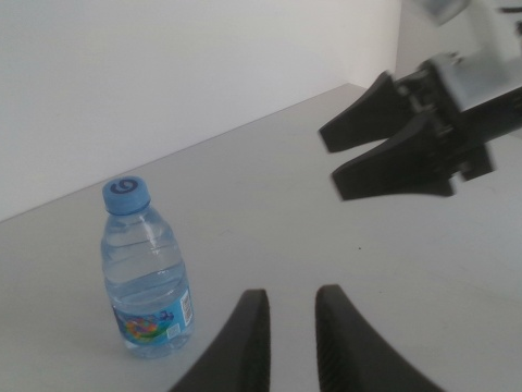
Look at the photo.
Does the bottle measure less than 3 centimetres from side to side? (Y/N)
N

